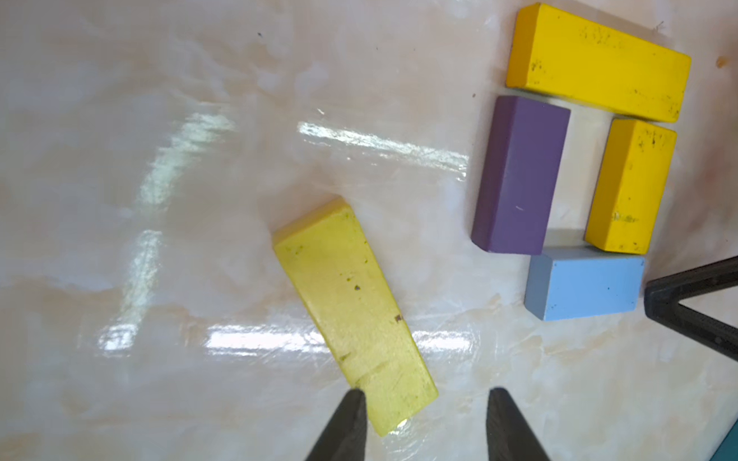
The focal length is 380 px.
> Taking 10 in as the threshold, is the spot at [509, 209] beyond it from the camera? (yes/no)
No
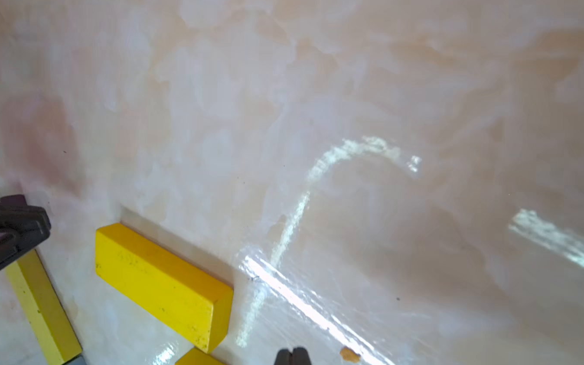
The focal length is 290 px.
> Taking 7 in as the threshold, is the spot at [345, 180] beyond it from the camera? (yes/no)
No
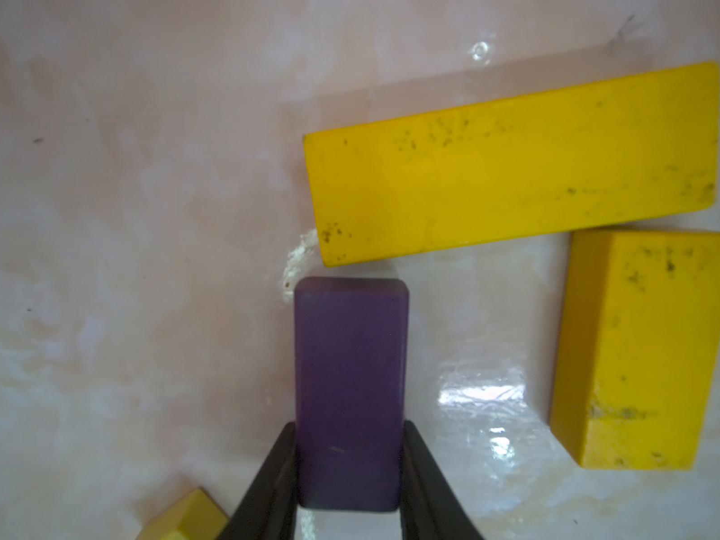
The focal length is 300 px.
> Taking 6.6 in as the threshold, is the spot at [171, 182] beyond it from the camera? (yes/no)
No
